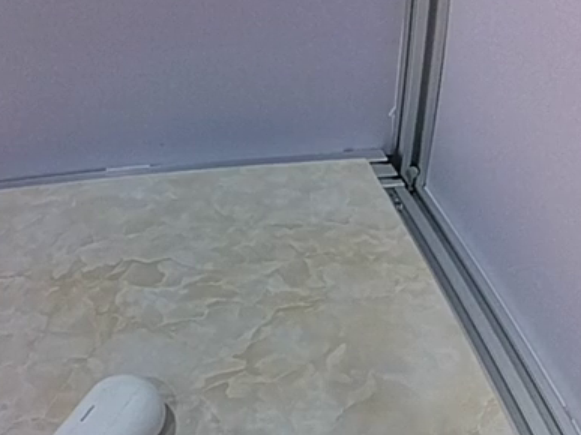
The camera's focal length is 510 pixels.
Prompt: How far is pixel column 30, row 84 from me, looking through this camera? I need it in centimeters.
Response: 40 centimeters

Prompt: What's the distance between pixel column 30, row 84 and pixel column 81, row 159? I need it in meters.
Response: 0.09 meters

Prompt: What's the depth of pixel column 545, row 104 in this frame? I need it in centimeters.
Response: 28 centimeters

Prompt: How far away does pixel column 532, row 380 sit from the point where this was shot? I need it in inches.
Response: 10 inches

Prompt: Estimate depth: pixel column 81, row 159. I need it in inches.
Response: 18 inches

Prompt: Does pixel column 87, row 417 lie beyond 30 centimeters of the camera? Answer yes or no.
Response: no

